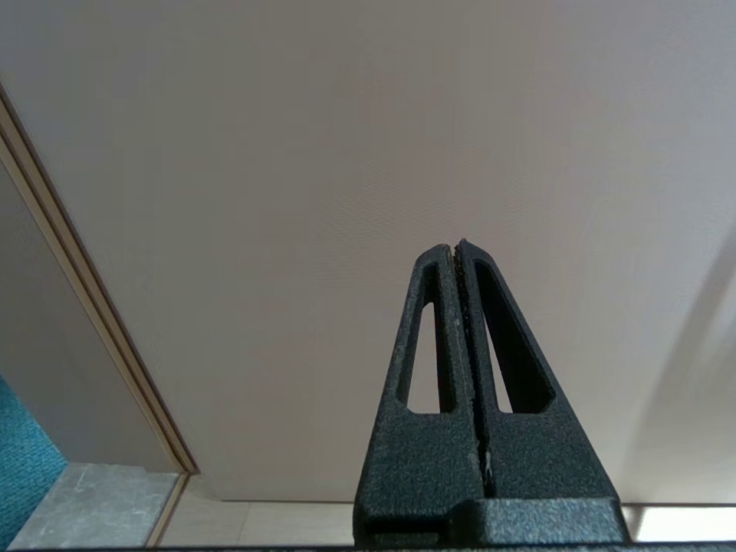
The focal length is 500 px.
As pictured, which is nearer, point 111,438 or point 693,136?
point 693,136

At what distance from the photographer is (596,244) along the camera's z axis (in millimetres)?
528

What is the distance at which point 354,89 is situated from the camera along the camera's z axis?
1.531 feet

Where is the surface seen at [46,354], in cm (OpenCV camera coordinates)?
(-48.2, 11.9, 79.1)

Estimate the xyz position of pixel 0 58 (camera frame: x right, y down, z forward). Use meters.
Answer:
(-0.340, -0.202, 0.497)

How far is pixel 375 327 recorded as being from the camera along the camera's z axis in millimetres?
631

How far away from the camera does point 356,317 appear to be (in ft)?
2.051

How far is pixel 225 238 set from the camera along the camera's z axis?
0.581 m

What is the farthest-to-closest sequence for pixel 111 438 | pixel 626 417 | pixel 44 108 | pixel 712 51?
pixel 111 438 > pixel 626 417 > pixel 44 108 > pixel 712 51

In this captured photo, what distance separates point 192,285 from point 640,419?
2.084ft

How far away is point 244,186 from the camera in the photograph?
0.539 meters

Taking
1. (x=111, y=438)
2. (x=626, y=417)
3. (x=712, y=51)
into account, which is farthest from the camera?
(x=111, y=438)

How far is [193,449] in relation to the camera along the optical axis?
83.0cm

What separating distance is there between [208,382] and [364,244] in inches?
13.16

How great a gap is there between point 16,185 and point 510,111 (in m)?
0.542

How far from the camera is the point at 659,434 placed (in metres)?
0.697

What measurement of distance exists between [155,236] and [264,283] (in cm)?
13.2

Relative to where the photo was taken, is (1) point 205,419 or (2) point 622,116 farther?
(1) point 205,419

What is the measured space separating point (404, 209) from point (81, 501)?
2.684ft

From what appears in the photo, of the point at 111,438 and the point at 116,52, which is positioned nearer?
the point at 116,52

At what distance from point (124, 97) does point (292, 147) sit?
0.537 ft

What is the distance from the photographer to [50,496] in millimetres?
943

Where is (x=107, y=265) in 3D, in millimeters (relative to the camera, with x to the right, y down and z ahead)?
(-309, -12, 626)
